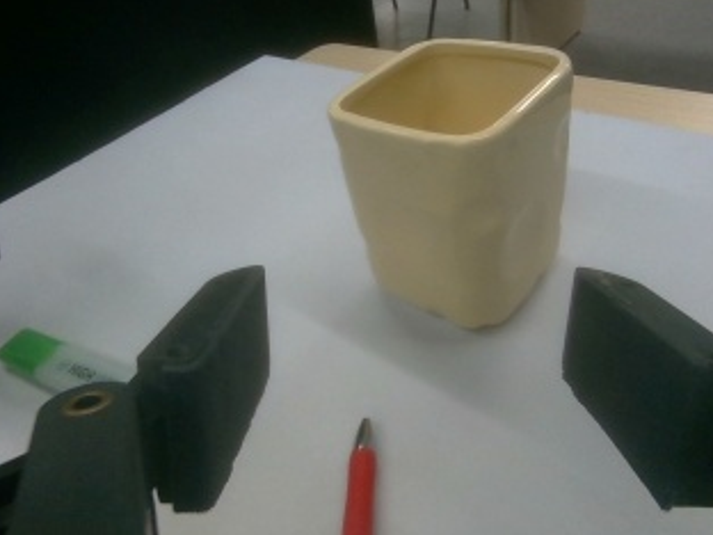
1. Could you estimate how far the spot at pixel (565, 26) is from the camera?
~1851 millimeters
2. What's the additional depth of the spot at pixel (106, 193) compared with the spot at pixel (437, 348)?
~186 millimeters
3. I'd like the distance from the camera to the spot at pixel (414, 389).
~234 millimeters
